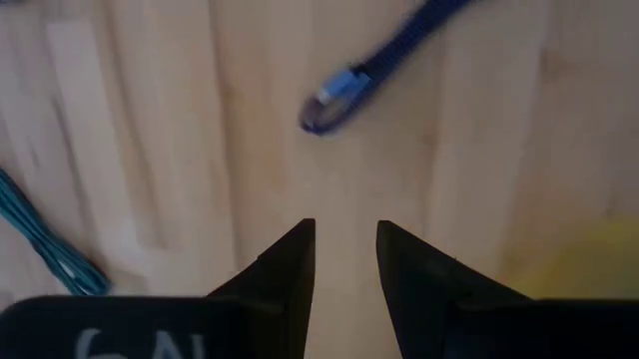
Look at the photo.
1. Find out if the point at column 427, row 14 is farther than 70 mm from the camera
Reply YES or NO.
YES
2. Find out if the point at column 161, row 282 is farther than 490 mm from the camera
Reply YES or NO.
NO
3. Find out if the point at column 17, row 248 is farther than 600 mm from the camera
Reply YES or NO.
NO
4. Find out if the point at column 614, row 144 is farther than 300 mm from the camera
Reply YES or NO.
NO
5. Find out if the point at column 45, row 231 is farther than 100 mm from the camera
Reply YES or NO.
YES
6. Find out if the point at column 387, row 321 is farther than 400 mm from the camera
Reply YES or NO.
NO
